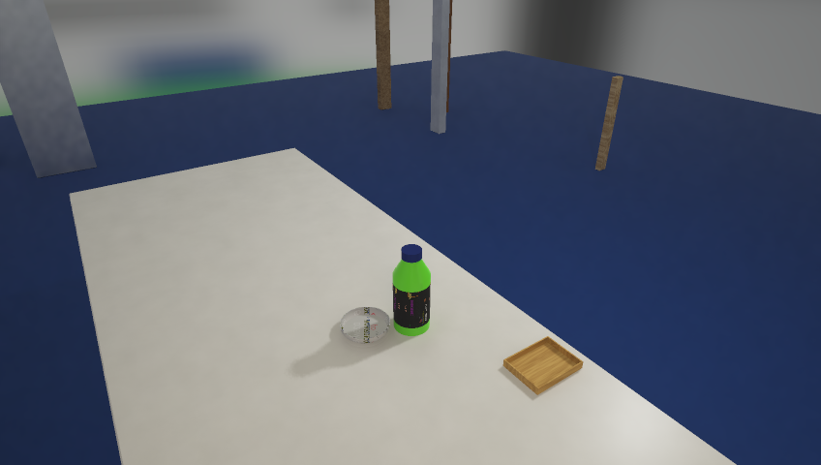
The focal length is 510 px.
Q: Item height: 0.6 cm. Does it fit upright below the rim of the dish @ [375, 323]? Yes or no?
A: Yes.
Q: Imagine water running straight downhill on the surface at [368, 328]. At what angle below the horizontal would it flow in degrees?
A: 0
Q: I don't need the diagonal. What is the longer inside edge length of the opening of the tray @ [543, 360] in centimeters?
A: 8.3
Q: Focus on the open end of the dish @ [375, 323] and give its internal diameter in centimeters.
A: 7.4
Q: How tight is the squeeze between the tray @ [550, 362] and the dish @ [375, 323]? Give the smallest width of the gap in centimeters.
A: 17.4
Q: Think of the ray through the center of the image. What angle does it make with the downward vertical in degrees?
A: 61
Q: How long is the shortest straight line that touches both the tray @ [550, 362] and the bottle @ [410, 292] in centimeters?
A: 12.7
